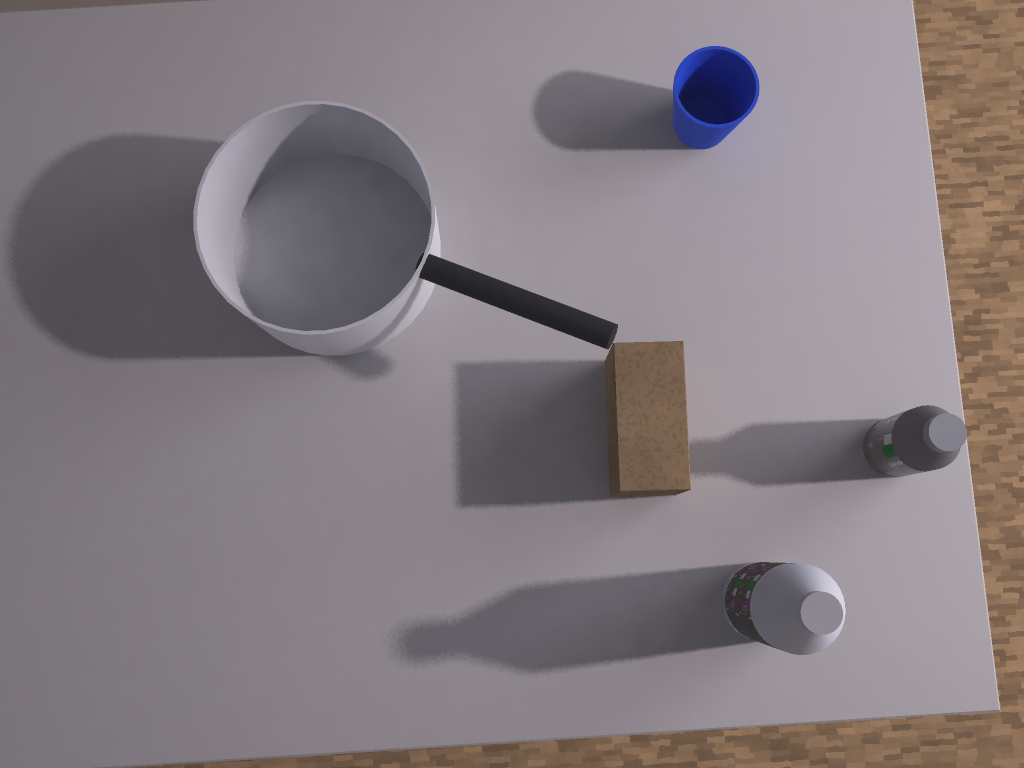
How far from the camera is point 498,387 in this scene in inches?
40.23

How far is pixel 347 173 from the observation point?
3.439 feet

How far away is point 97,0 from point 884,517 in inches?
38.71

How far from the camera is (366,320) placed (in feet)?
2.999

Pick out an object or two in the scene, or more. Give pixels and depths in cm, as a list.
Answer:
- pot (339, 234): 103.9 cm
- bottle (785, 606): 82.6 cm

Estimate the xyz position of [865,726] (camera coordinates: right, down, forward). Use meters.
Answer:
(0.563, 0.546, 1.791)

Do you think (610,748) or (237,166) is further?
(610,748)

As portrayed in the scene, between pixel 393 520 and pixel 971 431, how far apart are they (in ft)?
4.001

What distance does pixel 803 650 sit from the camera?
33.18 inches

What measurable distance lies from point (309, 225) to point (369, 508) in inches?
10.53

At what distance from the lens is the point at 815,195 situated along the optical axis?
41.25 inches

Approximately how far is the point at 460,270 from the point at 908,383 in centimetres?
42.6

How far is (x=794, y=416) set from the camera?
1017 millimetres

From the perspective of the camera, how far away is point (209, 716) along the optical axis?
979 millimetres

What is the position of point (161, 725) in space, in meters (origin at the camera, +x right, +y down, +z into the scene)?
(-0.305, 0.297, 0.978)

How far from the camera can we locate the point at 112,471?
101.1cm

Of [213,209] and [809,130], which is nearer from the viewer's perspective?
[213,209]

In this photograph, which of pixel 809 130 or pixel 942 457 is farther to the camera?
pixel 809 130
